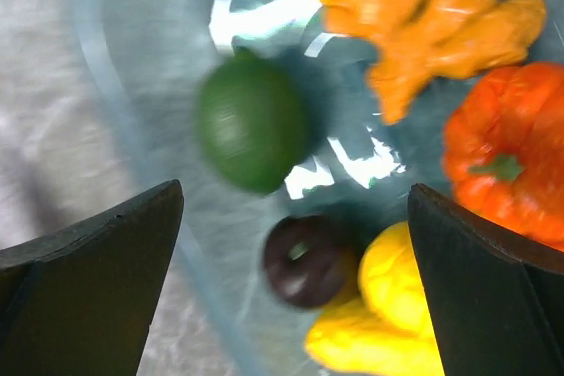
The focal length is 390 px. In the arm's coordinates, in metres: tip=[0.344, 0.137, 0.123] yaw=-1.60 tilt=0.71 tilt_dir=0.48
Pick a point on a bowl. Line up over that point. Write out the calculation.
Bowl: at (128, 85)
Where the gripper would land: (367, 127)
Offset right in the image ~ -0.195 m
Offset up in the image ~ 0.017 m
Image right, in the arm's axes = (cos(yaw), sin(yaw)) = (cos(-1.60), sin(-1.60)) = (-0.029, -1.000)
Image up, in the arm's axes = (-sin(yaw), cos(yaw)) = (1.000, -0.029)
Move = offset right * image right + offset up * image up = -0.195 * (-0.029, -1.000) + 0.017 * (1.000, -0.029) = (0.023, 0.195) m
Goal = tip + move = (0.344, 0.137) + (0.023, 0.195) = (0.367, 0.332) m
Distance to move = sqrt(0.023**2 + 0.195**2) = 0.196 m
Lined up to begin with (within 0.02 m)? 0.196 >= 0.02, so no
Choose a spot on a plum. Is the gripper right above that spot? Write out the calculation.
Plum: at (303, 260)
Where the gripper would land: (367, 127)
Offset right in the image ~ -0.019 m
Offset up in the image ~ -0.067 m
Image right, in the arm's axes = (cos(yaw), sin(yaw)) = (cos(-1.60), sin(-1.60)) = (-0.029, -1.000)
Image up, in the arm's axes = (-sin(yaw), cos(yaw)) = (1.000, -0.029)
Move = offset right * image right + offset up * image up = -0.019 * (-0.029, -1.000) + (-0.067) * (1.000, -0.029) = (-0.066, 0.021) m
Goal = tip + move = (0.344, 0.137) + (-0.066, 0.021) = (0.278, 0.158) m
Distance to move = sqrt((-0.066)**2 + 0.021**2) = 0.069 m
Lined up (within 0.02 m)? 0.069 >= 0.02, so no
